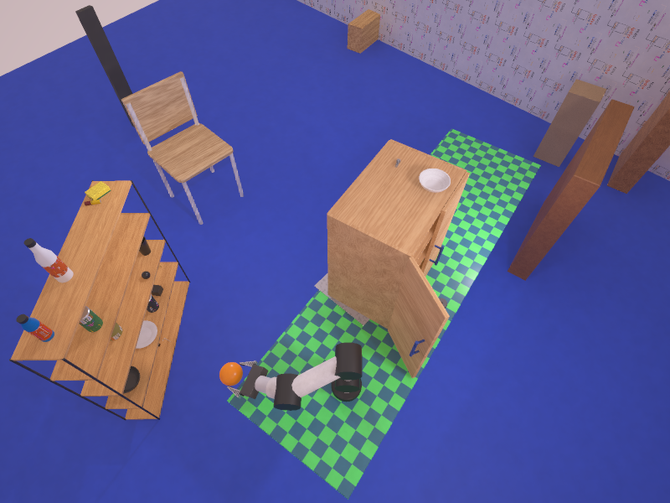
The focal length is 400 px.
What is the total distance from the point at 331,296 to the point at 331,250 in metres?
0.355

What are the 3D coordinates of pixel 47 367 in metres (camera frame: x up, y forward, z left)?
(-0.673, 2.307, 1.670)

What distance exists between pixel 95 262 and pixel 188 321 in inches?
37.75

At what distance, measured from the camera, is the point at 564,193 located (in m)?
2.060

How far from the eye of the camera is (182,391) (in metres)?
2.235

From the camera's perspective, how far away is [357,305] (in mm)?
1672

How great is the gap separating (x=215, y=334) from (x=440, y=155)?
5.610 ft

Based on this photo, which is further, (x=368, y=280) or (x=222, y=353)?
(x=222, y=353)

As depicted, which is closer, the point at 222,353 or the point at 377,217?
the point at 377,217

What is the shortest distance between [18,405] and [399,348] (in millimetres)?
2138

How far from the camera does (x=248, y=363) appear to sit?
146.5 cm

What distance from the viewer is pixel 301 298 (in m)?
2.575

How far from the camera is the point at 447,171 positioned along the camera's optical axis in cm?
142.5

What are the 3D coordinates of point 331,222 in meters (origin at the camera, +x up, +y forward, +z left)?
(0.096, 1.327, 0.013)

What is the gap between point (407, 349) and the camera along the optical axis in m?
1.494

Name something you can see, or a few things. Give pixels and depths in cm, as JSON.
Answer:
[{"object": "bowl", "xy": [435, 180], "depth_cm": 139.3}]

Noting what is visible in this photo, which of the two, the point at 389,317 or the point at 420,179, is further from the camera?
the point at 389,317

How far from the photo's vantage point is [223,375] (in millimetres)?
1428
